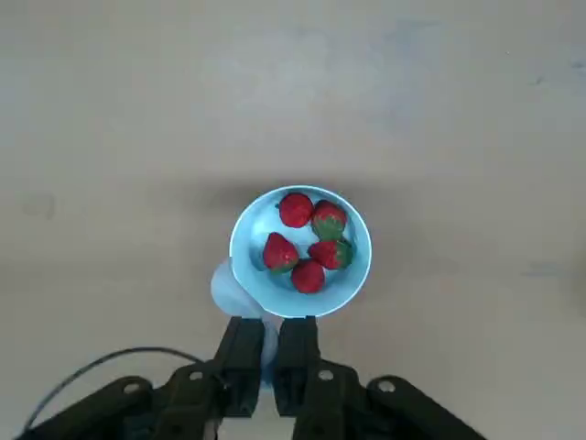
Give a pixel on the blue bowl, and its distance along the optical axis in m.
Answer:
(358, 268), 0.313 m

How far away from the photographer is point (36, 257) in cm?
34.8

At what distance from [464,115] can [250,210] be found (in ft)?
0.69

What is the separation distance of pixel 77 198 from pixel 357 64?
0.935 feet

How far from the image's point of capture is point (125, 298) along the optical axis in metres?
0.36

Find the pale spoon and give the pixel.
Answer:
(231, 286)

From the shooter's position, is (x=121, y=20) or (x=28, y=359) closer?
(x=121, y=20)

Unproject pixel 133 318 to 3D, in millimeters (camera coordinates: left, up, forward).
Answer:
(169, -98, 366)

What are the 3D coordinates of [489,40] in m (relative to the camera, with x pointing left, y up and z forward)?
(-0.166, 0.156, 0.300)

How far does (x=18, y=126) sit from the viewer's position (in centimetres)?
31.6

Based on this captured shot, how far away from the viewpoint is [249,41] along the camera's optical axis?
29.9 cm

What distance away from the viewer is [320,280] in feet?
1.05

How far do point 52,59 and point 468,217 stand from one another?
0.40 metres

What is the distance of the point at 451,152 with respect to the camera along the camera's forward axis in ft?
1.06

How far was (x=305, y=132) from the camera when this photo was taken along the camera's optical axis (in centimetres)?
31.9

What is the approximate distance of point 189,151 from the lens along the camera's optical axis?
0.32 meters

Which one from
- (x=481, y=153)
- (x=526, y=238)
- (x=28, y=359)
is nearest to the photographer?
(x=481, y=153)

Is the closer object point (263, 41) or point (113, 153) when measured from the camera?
point (263, 41)

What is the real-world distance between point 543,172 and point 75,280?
0.47 metres
